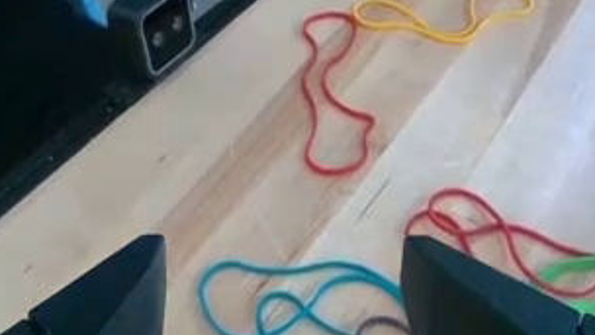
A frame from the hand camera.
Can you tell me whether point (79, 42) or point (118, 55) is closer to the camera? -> Point (118, 55)
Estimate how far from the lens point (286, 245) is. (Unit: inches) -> About 12.5 in
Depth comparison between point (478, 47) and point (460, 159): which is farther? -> Point (478, 47)
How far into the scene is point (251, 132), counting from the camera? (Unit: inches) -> About 14.4 in
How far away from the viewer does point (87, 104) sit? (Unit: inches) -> About 14.5 in
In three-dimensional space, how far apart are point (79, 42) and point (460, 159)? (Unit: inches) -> About 17.6 in
